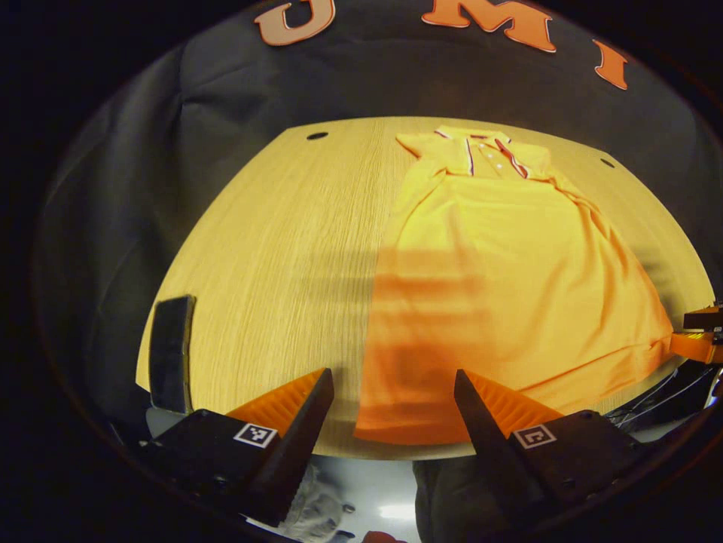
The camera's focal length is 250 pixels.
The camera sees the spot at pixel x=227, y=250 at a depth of 0.297 metres.
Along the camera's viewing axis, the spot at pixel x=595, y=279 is 0.180 metres out.
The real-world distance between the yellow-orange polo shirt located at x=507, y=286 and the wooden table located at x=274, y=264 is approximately 0.252 metres.
